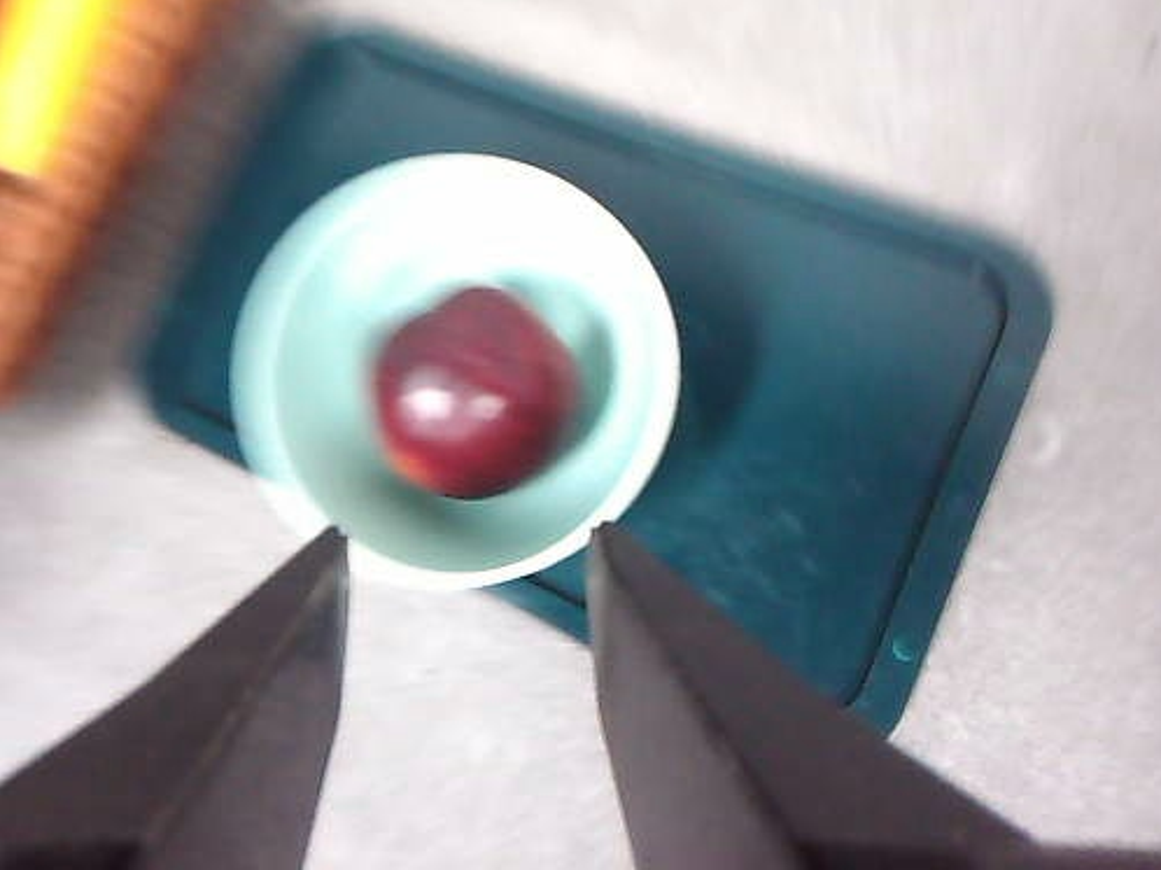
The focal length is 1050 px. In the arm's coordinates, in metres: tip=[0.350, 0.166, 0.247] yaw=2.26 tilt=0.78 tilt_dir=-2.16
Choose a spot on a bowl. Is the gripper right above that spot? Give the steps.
Bowl: pixel (311, 295)
Spot straight below the gripper: (654, 658)
Error right in the picture ≈ -0.091 m
Error up in the picture ≈ 0.101 m
Picture right, in the arm's axes = (cos(yaw), sin(yaw)) = (cos(2.26), sin(2.26)) = (-0.636, 0.772)
Picture up, in the arm's axes = (-sin(yaw), cos(yaw)) = (-0.772, -0.636)
Move = error right * picture right + error up * picture up = -0.091 * (-0.636, 0.772) + 0.101 * (-0.772, -0.636) = (-0.020, -0.134) m
Goal = tip + move = (0.350, 0.166) + (-0.020, -0.134) = (0.330, 0.032) m
Distance to move = sqrt((-0.020)^2 + (-0.134)^2) = 0.135 m
Lined up (within 0.02 m)? 0.135 >= 0.02, so no
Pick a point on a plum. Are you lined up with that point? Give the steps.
Plum: pixel (474, 393)
Spot straight below the gripper: (654, 658)
Error right in the picture ≈ -0.038 m
Error up in the picture ≈ 0.065 m
Picture right, in the arm's axes = (cos(yaw), sin(yaw)) = (cos(2.26), sin(2.26)) = (-0.636, 0.772)
Picture up, in the arm's axes = (-sin(yaw), cos(yaw)) = (-0.772, -0.636)
Move = error right * picture right + error up * picture up = -0.038 * (-0.636, 0.772) + 0.065 * (-0.772, -0.636) = (-0.026, -0.071) m
Goal = tip + move = (0.350, 0.166) + (-0.026, -0.071) = (0.324, 0.095) m
Distance to move = sqrt((-0.026)^2 + (-0.071)^2) = 0.076 m
Lined up (within 0.02 m)? 0.076 >= 0.02, so no
